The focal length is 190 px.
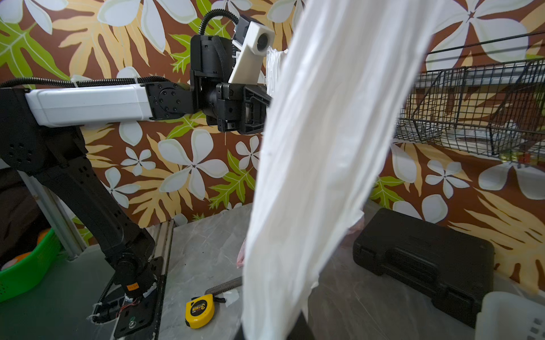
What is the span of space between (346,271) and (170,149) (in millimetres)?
666

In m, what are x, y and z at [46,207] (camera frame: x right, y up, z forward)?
(-0.685, -0.108, 0.580)

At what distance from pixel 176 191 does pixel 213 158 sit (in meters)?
0.186

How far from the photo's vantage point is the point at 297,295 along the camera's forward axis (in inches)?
2.80

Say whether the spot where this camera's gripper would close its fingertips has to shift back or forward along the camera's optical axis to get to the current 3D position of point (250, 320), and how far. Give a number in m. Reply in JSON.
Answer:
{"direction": "back", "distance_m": 0.029}

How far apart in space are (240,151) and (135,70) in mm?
418

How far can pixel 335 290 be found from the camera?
43.3 centimetres

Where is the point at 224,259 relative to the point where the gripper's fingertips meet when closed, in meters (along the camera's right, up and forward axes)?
(-0.135, -0.193, 0.459)

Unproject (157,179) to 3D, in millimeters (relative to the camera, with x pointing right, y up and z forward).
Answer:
(-420, -35, 708)

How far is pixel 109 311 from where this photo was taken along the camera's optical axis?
447mm

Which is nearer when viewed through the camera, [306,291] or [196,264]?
[306,291]

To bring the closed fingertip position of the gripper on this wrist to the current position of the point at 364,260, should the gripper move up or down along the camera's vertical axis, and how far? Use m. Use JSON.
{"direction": "down", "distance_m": 0.153}

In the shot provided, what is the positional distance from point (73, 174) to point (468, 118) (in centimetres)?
82.0

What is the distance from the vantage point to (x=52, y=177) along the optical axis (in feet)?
1.125

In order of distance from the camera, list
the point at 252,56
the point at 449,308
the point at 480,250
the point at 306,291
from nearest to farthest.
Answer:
the point at 306,291 < the point at 252,56 < the point at 449,308 < the point at 480,250

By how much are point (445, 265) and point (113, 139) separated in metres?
0.932

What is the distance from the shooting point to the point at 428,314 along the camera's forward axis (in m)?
0.367

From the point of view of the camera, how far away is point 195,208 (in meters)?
0.801

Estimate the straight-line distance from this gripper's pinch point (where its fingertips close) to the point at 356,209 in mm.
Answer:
53

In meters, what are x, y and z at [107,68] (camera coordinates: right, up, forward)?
(-0.484, 0.278, 0.564)

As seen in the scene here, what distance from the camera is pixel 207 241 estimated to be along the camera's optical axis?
2.084ft

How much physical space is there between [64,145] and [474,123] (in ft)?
2.730

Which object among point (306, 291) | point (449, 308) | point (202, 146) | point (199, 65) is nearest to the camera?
point (306, 291)

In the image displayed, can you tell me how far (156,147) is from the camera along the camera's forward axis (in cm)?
67.3

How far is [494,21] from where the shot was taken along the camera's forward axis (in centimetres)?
36.1

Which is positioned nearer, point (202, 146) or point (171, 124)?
point (171, 124)
